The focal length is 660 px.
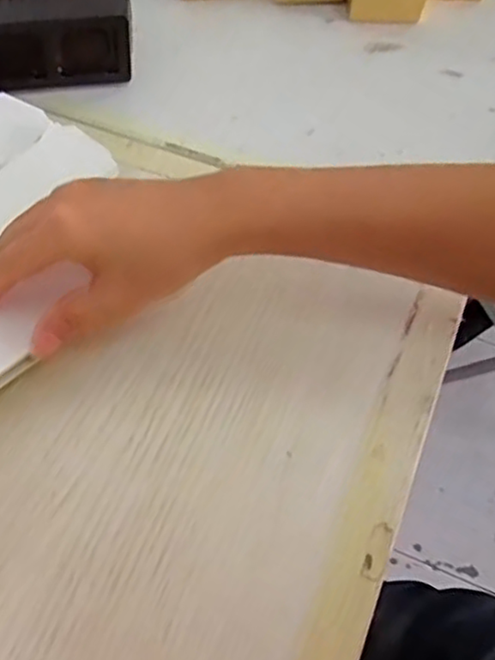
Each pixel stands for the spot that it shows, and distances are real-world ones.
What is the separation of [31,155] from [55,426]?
0.182 m

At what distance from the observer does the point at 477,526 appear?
1.084 m

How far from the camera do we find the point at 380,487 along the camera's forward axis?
0.325 meters

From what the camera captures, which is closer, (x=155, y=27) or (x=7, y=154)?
(x=7, y=154)

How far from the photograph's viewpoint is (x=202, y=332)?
0.365m

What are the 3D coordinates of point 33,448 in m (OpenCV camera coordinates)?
(-0.105, 0.059, 0.313)

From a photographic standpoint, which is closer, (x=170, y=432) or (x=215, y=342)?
(x=170, y=432)

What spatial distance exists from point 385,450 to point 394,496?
0.076 ft

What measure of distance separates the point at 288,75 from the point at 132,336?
0.254 metres

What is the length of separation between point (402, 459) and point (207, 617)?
12.3cm

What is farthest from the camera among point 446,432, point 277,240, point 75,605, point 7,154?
point 446,432

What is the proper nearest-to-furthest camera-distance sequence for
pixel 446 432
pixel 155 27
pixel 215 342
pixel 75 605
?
pixel 75 605, pixel 215 342, pixel 155 27, pixel 446 432

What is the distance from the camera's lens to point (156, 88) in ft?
1.582

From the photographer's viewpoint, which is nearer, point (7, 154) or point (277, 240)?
point (277, 240)

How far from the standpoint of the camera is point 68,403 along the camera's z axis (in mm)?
327

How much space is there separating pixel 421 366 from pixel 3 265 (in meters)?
0.222

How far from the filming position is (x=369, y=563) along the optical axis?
0.990 feet

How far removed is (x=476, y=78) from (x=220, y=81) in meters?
0.187

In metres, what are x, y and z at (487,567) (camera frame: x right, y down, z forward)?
(0.360, 0.366, 1.048)

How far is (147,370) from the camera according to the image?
345mm

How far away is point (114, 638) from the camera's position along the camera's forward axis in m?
0.269

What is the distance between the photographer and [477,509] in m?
1.102

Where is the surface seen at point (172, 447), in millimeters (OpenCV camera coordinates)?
(-37, 58, 319)
